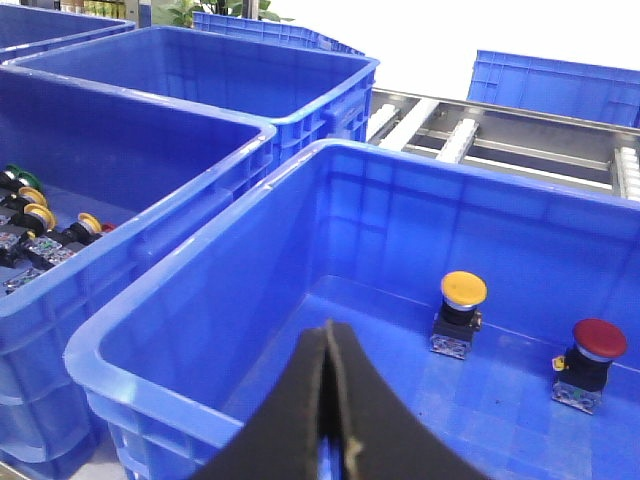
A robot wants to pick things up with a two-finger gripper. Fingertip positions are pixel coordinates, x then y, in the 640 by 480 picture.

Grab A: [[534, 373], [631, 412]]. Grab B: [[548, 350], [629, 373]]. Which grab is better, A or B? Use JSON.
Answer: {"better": "B", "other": "misses"}

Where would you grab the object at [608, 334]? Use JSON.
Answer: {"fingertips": [[550, 342], [628, 380]]}

